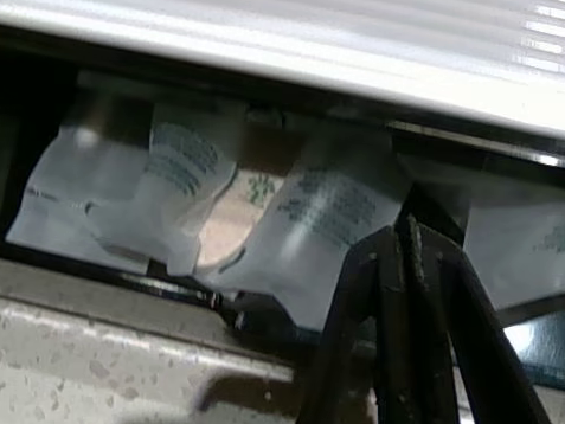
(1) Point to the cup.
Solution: Can't see any cup
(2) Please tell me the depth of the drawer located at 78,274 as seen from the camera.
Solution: 18.0 centimetres
